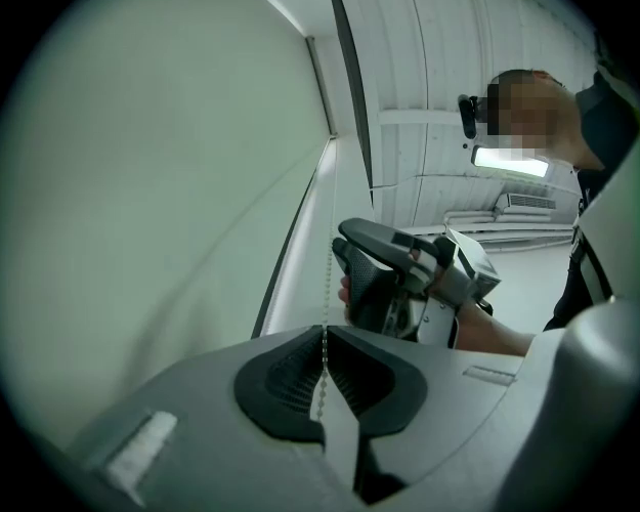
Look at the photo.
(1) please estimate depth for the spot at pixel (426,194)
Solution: The camera is 151.2 cm from the spot at pixel (426,194).
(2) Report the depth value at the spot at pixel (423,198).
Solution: Approximately 156.0 cm.
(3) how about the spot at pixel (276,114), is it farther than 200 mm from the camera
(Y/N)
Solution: Y
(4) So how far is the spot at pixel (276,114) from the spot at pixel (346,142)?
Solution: Roughly 71.5 cm in a straight line.
